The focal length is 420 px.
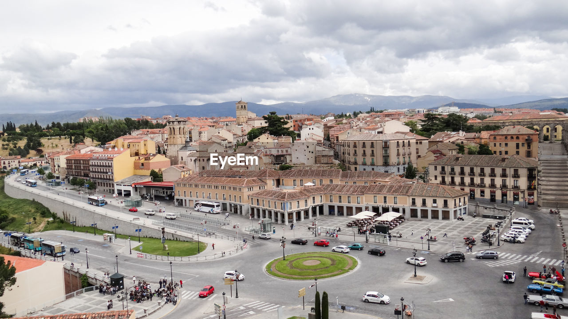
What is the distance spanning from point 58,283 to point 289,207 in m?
38.2

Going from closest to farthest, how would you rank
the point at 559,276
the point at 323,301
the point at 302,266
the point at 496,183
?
the point at 323,301, the point at 559,276, the point at 302,266, the point at 496,183

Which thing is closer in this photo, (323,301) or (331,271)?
(323,301)

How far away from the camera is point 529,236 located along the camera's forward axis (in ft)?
188

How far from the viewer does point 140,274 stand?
50969 mm

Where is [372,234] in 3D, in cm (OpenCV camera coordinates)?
(1295, 1103, 6203)

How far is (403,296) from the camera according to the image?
126 feet

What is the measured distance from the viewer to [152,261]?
187 feet

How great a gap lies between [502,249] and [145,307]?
138 feet

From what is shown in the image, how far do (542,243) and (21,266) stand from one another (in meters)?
60.7

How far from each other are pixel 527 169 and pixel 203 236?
187 ft

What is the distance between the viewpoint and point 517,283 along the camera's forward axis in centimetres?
4044

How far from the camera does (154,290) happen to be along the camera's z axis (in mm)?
44219

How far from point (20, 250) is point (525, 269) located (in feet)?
234

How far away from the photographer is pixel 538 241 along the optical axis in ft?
179

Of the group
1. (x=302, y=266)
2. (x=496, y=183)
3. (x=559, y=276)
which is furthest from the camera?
(x=496, y=183)

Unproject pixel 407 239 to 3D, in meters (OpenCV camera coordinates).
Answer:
(17.26, 11.15, 58.91)

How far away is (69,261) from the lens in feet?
198

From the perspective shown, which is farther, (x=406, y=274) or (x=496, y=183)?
(x=496, y=183)

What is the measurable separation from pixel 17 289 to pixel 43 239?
36.1 metres

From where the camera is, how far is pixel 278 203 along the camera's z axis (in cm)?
7469

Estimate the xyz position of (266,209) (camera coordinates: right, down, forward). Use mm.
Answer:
(-3151, 9168, 77812)

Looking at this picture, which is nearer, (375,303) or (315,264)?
(375,303)
